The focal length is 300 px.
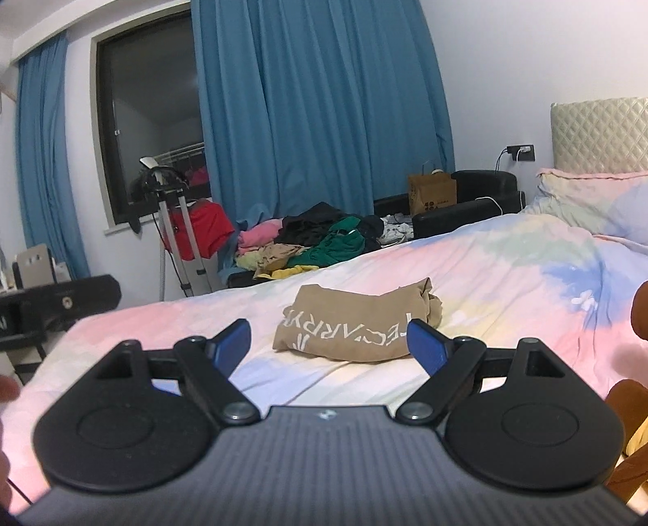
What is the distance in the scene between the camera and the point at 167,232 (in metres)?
1.196

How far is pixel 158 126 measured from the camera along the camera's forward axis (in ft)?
5.478

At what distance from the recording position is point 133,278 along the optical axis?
5.723 ft

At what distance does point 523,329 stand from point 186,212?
1.429 meters

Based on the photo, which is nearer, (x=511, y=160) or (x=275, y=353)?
(x=275, y=353)

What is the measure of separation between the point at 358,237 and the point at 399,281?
68.5cm

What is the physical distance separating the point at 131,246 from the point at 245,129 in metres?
1.055

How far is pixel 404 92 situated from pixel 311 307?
1.777 m

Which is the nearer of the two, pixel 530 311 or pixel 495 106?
pixel 530 311

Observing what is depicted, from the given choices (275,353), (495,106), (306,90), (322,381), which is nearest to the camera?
(322,381)

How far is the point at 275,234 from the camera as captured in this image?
1.617 metres

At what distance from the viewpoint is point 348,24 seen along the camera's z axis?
1.535 m

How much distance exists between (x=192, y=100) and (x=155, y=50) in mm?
543

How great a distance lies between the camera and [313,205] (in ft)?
6.071

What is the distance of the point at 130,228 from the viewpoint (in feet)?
5.515

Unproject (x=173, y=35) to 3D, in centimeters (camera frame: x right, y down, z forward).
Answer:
(-106.2, -157.8, 147.5)

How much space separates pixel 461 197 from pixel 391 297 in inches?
54.28

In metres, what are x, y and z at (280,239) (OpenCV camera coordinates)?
(-0.225, -0.122, 1.555)

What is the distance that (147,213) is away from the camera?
171.1 centimetres

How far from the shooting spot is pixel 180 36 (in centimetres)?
148.9

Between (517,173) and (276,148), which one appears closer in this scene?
(517,173)

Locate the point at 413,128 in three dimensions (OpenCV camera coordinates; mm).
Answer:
(591, -892, 1812)

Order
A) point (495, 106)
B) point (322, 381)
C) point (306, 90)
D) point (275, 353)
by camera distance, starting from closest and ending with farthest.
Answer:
1. point (322, 381)
2. point (275, 353)
3. point (495, 106)
4. point (306, 90)
